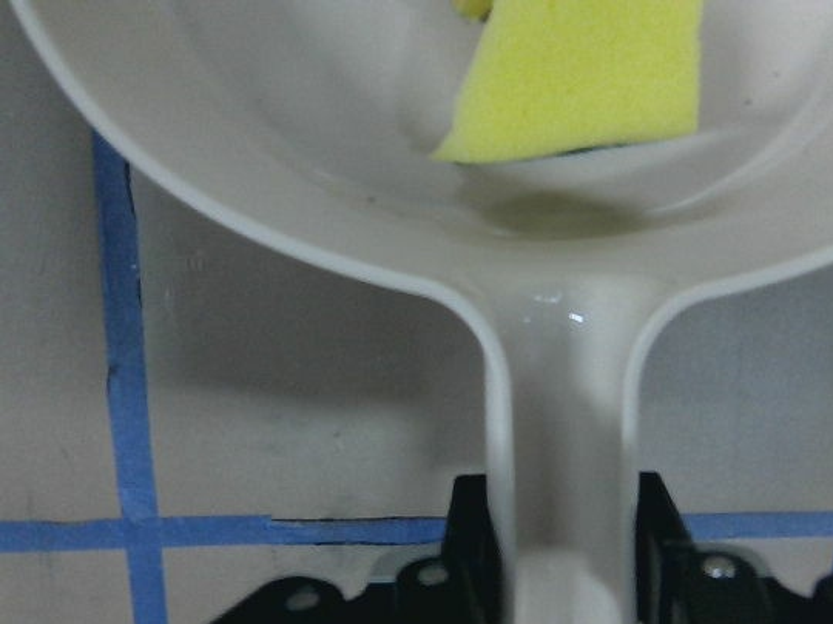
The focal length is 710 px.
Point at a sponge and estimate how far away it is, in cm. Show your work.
Position in the image: (566, 76)
Endpoints: (465, 81), (698, 81)
Size in the image = 698 - 465 = 233 px
Physical size ~ 5.5 cm
Distance from the camera = focal length * physical size / size in the image = 710 * 5.5 / 233 = 16.8 cm
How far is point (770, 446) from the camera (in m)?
0.238
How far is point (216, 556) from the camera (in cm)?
21.4
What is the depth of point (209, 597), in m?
0.216
